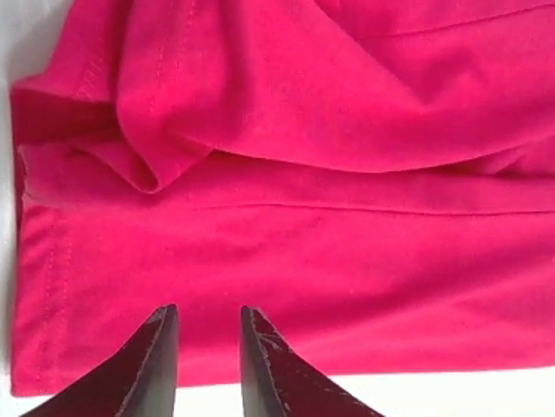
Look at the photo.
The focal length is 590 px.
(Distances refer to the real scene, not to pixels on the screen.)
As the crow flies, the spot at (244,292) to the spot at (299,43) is 4.4 inches.
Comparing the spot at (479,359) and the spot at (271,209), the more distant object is the spot at (479,359).
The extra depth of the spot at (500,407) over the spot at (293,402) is 11.6 inches.
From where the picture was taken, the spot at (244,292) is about 10.3 inches away.
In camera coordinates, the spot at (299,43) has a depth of 8.0 inches.
